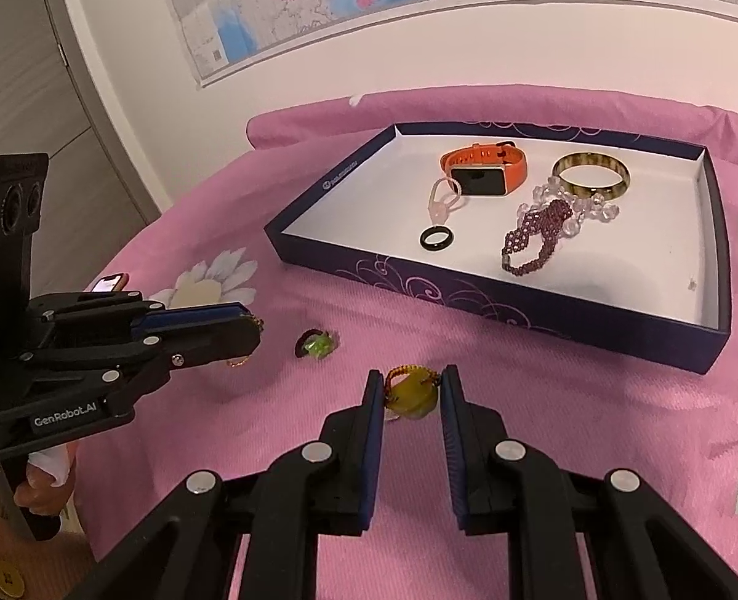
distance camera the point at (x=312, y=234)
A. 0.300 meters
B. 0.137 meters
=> A
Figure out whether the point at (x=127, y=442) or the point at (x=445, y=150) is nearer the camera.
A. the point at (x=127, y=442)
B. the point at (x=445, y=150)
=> A
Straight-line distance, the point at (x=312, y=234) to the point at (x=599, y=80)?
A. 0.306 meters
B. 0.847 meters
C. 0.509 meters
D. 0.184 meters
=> A
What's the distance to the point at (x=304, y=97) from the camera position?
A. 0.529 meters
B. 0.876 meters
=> A
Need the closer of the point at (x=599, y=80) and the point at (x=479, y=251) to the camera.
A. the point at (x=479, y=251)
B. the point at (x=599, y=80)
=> A
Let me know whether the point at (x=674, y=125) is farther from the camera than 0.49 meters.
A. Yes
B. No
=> B
